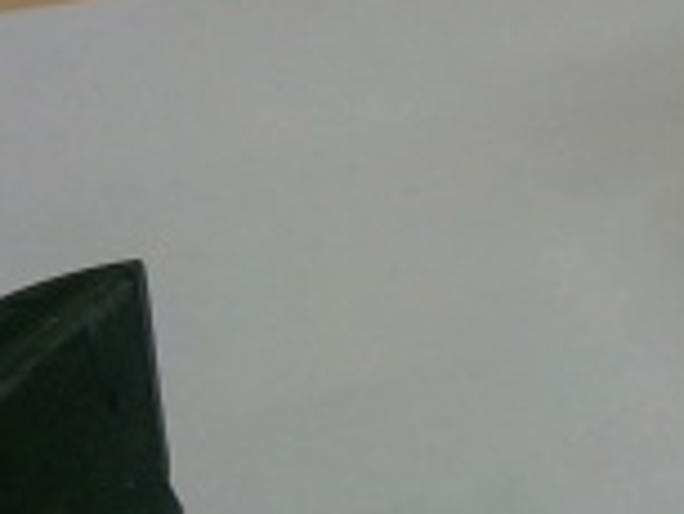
Question: Pixel (601, 444) — depth?
Answer: 0.203 m

Question: Camera distance of pixel (100, 181)?
Answer: 0.294 m

Question: Give an estimate of the distance between pixel (190, 257) and pixel (194, 359).
Answer: 0.037 m

